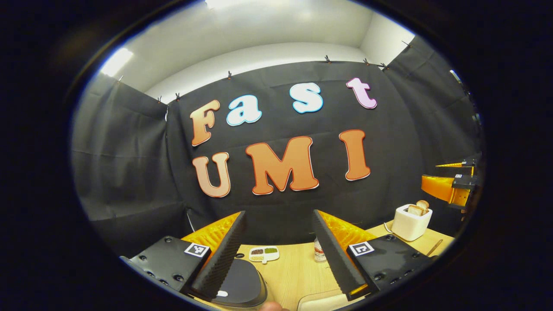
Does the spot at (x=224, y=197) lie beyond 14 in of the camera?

Yes.

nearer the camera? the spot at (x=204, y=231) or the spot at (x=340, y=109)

The spot at (x=204, y=231).

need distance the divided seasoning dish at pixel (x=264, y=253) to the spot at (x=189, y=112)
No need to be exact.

50 in.

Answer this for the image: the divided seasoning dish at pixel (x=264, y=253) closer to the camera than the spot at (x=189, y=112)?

Yes.

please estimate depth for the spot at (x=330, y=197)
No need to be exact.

26 in.

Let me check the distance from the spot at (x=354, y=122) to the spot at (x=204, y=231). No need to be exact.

32 in.

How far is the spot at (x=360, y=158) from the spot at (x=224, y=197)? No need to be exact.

34 in.

